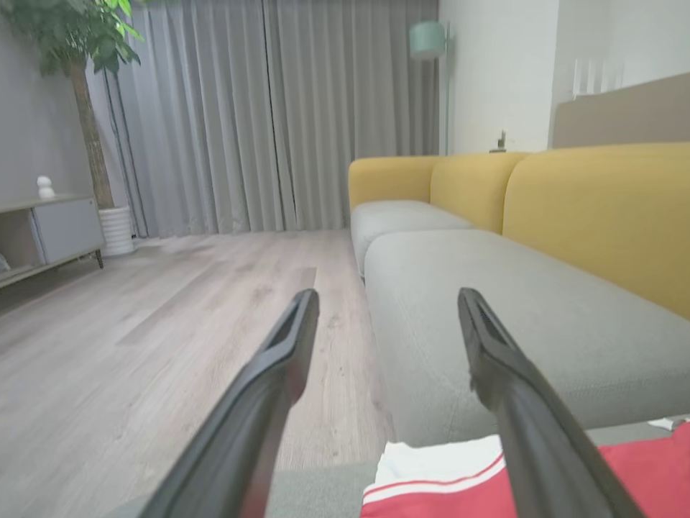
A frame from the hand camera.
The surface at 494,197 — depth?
~1529mm
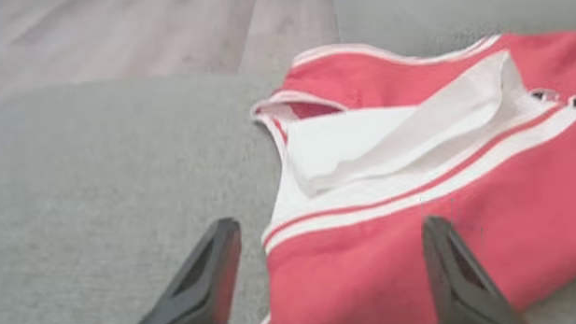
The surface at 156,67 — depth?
~1244mm
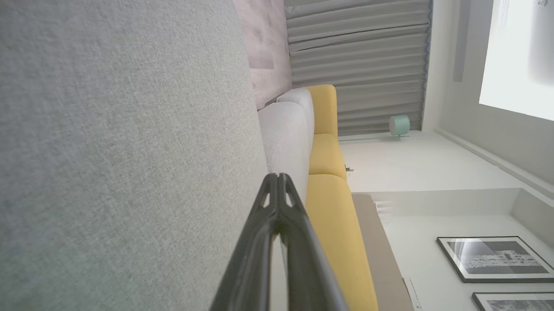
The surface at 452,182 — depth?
~1937mm
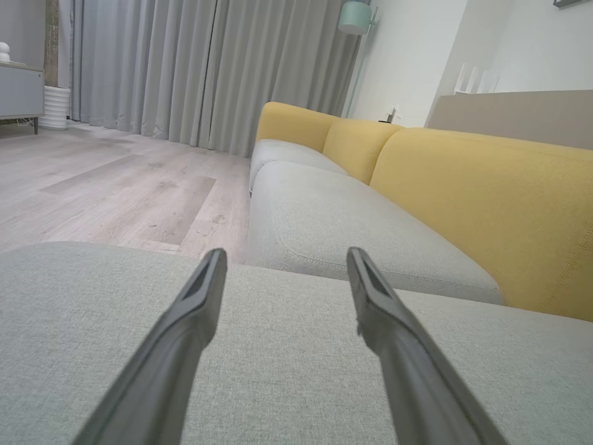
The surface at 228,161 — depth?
~3093mm
